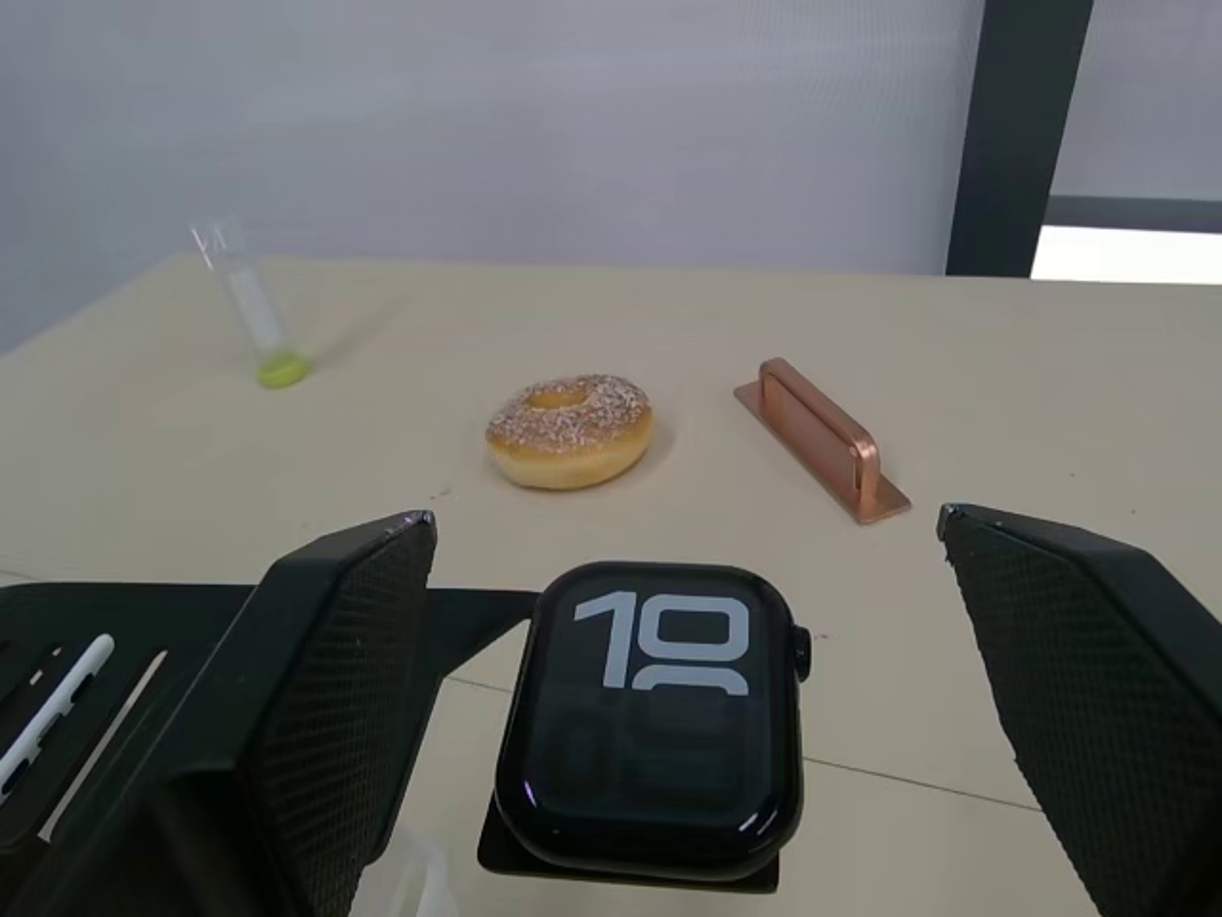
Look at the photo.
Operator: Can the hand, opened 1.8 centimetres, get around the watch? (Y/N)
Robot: N
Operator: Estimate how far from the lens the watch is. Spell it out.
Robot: Nine centimetres
